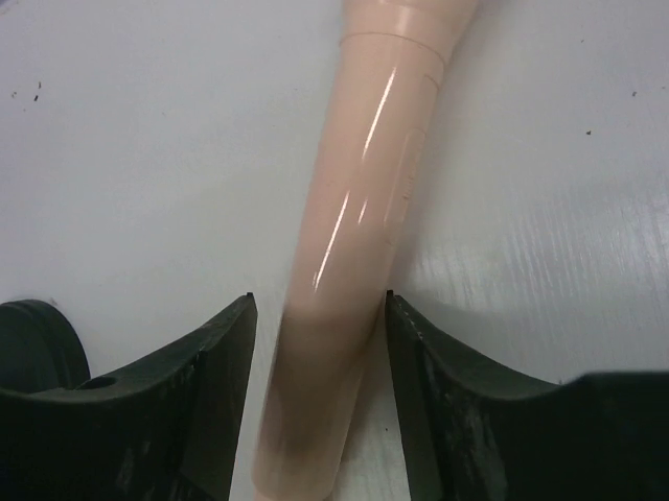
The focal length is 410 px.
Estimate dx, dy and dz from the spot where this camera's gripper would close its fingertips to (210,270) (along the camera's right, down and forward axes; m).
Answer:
(-0.051, -0.011, 0.037)

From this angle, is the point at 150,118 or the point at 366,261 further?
the point at 150,118

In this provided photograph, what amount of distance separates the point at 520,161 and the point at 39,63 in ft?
0.933

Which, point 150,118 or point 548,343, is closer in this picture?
point 548,343

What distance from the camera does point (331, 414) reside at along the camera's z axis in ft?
0.449

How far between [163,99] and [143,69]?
0.081 feet

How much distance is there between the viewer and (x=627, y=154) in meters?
0.125

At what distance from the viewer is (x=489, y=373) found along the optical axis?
7.9 cm

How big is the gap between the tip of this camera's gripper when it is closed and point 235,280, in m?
0.050

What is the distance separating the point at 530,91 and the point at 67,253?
240 mm

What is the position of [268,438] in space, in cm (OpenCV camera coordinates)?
(-2.4, 6.4, 14.0)

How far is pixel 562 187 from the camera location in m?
0.131

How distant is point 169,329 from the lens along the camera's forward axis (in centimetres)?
19.3

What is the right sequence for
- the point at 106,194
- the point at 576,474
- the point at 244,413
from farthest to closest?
the point at 106,194 → the point at 244,413 → the point at 576,474

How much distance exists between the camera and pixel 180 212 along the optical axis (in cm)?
19.6

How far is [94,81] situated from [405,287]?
8.28 inches

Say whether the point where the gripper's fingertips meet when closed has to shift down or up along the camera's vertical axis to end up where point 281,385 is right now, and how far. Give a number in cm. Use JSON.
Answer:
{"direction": "down", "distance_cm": 2.4}

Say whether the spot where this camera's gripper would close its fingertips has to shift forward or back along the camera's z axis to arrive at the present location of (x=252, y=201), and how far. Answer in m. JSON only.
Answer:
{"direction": "forward", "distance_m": 0.030}

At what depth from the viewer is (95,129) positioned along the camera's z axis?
0.225 metres

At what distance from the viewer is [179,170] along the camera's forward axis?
7.79 inches

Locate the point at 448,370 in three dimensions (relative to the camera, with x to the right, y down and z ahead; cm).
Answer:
(2.2, 2.3, 8.1)

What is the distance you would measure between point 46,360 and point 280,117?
0.172m

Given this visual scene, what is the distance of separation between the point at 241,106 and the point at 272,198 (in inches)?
1.85

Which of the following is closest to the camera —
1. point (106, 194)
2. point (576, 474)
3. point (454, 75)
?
point (576, 474)

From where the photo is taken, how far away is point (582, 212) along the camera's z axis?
0.129m

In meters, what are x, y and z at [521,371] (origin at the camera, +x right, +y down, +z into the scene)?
(0.060, 0.038, 0.132)

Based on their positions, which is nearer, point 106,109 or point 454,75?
point 454,75
